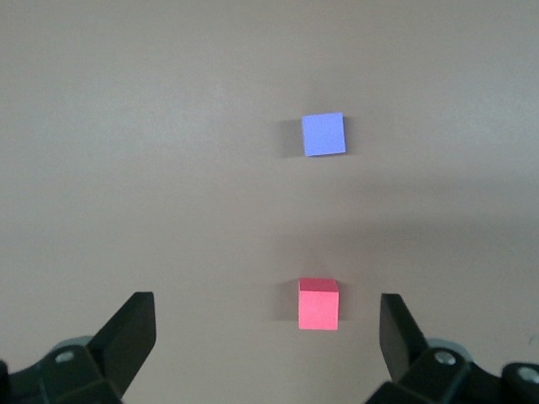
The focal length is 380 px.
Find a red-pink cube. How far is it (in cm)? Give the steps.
Pixel: (318, 303)
Edges: (319, 278), (319, 330)
Apparent span = 330 − 278 = 52 px
True span ≈ 8.2 cm
Distance from the camera = focal length × true span ÷ apparent span = 380 × 8.2 ÷ 52 = 59.9 cm
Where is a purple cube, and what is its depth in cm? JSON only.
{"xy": [325, 134], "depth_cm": 57.9}
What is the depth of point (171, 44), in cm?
62.5
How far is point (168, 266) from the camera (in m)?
0.65
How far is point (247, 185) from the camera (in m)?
0.64
